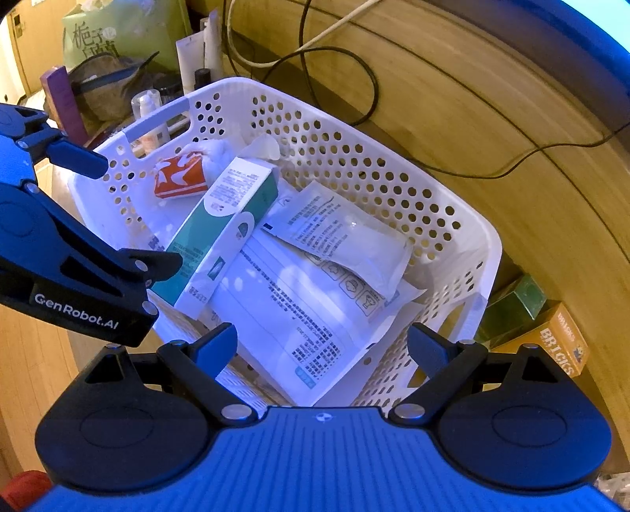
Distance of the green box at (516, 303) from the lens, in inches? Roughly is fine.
10

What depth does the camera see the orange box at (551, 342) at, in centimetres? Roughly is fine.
23

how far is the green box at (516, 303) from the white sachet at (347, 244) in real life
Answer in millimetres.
186

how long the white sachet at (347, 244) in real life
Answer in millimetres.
117

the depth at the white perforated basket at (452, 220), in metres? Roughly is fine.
0.22

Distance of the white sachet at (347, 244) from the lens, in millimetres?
240

